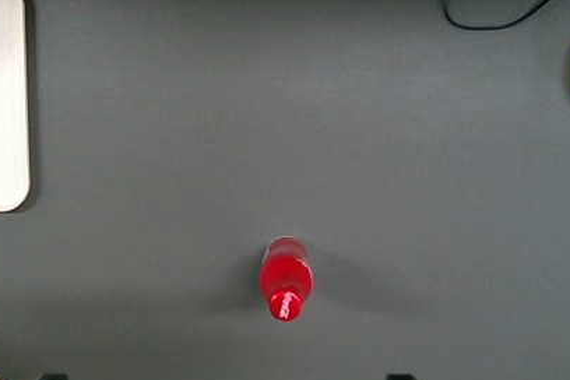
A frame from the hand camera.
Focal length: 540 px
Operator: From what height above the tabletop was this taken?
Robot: 0.621 metres
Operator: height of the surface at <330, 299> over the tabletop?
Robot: 0.000 metres
